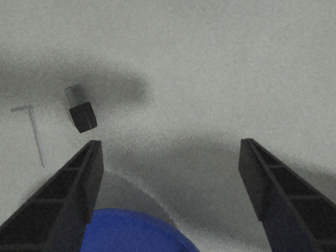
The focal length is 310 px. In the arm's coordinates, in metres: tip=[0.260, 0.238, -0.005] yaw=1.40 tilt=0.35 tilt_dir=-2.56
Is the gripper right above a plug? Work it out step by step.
Plug: at (80, 108)
Going straight down, the gripper lands at: (194, 119)
Gap right in the image ≈ -0.081 m
Gap up in the image ≈ 0.007 m
Image right, in the arm's axes = (cos(yaw), sin(yaw)) = (cos(1.40), sin(1.40)) = (0.170, 0.985)
Image up, in the arm's axes = (-sin(yaw), cos(yaw)) = (-0.985, 0.170)
Move = gap right × image right + gap up × image up = -0.081 × (0.170, 0.985) + 0.007 × (-0.985, 0.170) = (-0.021, -0.079) m
New position = tip + move = (0.260, 0.238) + (-0.021, -0.079) = (0.239, 0.159) m
Length of the move = √((-0.021)² + (-0.079)²) = 0.082 m
Lined up (within 0.02 m)? 0.082 ≥ 0.02, so no
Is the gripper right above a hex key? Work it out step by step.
Hex key: at (35, 130)
Going straight down, the gripper lands at: (194, 119)
Gap right in the image ≈ -0.128 m
Gap up in the image ≈ -0.013 m
Image right, in the arm's axes = (cos(yaw), sin(yaw)) = (cos(1.40), sin(1.40)) = (0.170, 0.985)
Image up, in the arm's axes = (-sin(yaw), cos(yaw)) = (-0.985, 0.170)
Move = gap right × image right + gap up × image up = -0.128 × (0.170, 0.985) + (-0.013) × (-0.985, 0.170) = (-0.009, -0.128) m
New position = tip + move = (0.260, 0.238) + (-0.009, -0.128) = (0.251, 0.110) m
Length of the move = √((-0.009)² + (-0.128)²) = 0.128 m
Lined up (within 0.02 m)? 0.128 ≥ 0.02, so no
